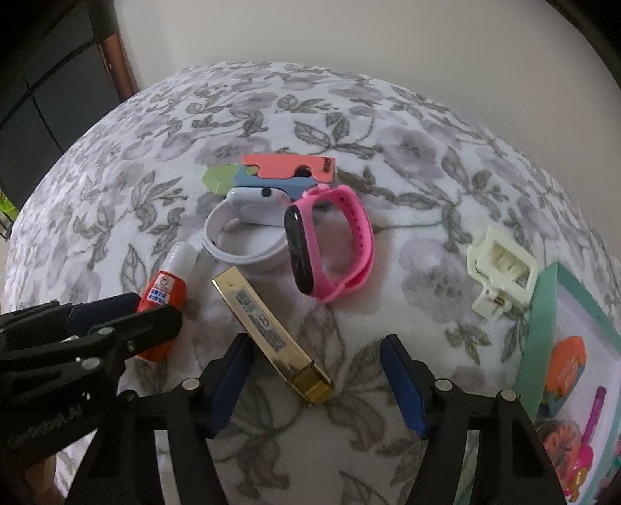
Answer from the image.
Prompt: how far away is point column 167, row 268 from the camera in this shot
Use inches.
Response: 4.8

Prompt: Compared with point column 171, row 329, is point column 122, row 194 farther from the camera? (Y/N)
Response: Y

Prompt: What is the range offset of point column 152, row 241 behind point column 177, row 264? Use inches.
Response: 1.0

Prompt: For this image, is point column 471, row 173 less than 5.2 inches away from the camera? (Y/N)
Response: N

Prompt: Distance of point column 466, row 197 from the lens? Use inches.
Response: 6.7

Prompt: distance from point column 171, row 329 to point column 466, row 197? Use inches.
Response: 9.3

